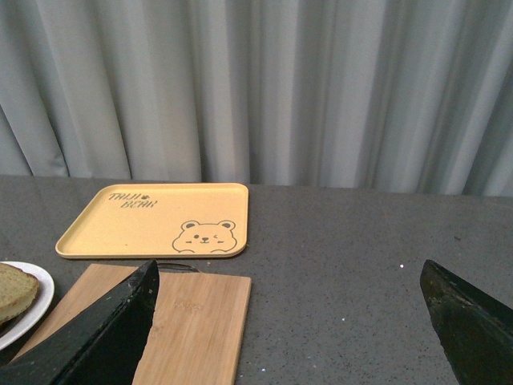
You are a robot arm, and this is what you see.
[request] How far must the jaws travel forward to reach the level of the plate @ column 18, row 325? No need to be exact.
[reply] 17 centimeters.
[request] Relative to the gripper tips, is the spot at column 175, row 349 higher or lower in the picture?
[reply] Lower.
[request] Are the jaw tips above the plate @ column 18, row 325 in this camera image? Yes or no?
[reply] Yes.
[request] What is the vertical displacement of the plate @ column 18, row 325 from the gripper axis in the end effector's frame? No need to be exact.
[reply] Down: 25 centimeters.
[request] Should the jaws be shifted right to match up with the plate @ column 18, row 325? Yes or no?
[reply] No.
